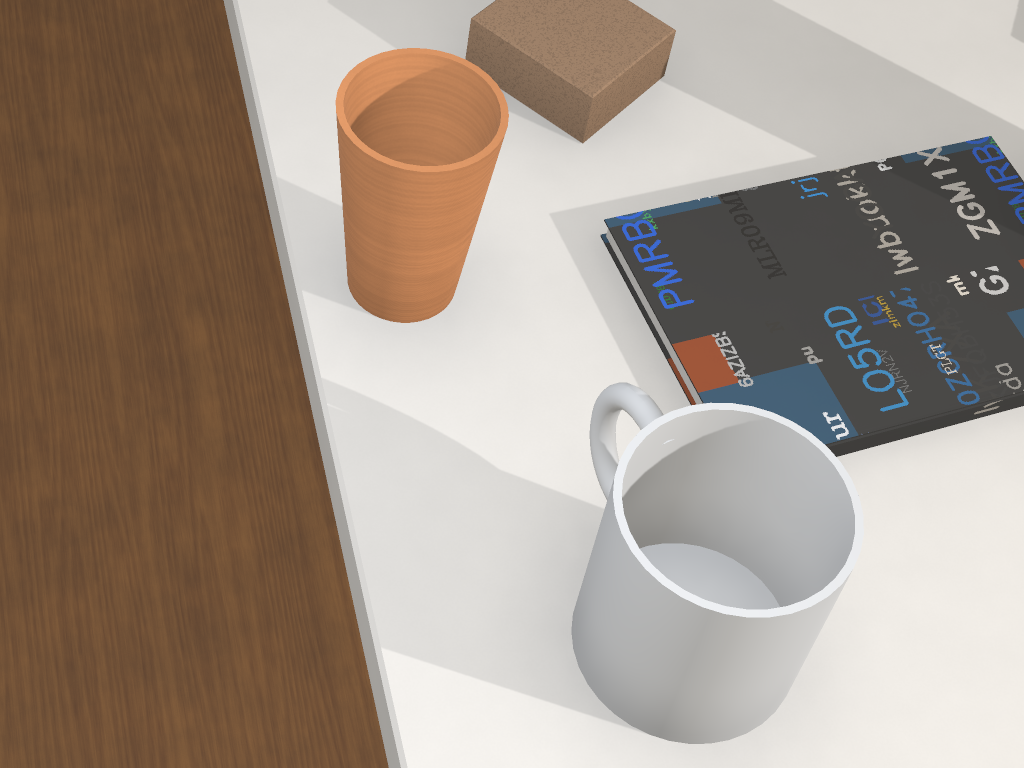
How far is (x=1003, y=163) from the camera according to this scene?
0.853 m

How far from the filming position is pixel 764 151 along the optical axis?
2.800 ft

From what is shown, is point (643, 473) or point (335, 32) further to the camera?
point (335, 32)

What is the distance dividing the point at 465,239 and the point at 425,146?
0.151ft

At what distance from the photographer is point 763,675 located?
2.066 feet

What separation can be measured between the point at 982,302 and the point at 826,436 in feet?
0.362

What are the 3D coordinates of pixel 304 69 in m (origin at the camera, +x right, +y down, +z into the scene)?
(-0.096, -0.145, 0.848)

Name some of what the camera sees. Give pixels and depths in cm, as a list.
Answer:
- book (843,293): 79.1 cm
- mug (722,543): 70.7 cm

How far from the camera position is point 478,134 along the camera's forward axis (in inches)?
28.69

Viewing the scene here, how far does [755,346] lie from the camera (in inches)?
30.21

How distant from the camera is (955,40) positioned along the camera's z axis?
3.011 feet

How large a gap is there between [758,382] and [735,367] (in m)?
0.011

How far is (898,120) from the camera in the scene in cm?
87.7

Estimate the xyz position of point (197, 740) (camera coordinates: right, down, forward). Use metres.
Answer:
(-0.271, 0.307, 1.581)

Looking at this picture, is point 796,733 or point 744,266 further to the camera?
point 744,266

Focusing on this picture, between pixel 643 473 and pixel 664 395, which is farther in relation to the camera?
pixel 664 395

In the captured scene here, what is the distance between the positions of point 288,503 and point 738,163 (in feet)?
3.178

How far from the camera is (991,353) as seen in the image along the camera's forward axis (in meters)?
0.781
